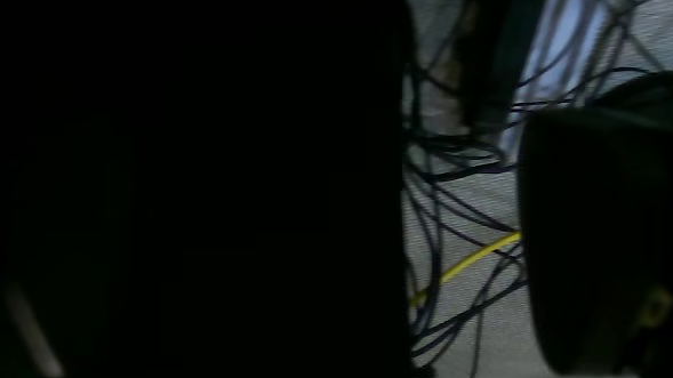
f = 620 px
Input: the depth at pixel (487, 252) (cm)? No need to be exact. Return JSON.
Output: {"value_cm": 81}
Input: How far does pixel (589, 48) lie from the point of view of this shot (cm)? No need to be exact. Return JSON.
Output: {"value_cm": 63}
Input: Tell me how far into the scene pixel (421, 0) sits, measured from the camera. Give it in cm. No need to be exact. Return JSON.
Output: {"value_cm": 63}
Input: Report the point-to-point distance between pixel (487, 252) and pixel (507, 133). Give it in cm. No need to be exact. Return JSON.
Output: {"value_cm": 18}
Input: What's the range from the camera to pixel (487, 233) (cm)? No need to be exact. Return JSON.
Output: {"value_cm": 80}
Input: Please report the distance between the lens and pixel (507, 133). Give it in cm. No need to be exact. Return JSON.
Output: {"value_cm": 70}
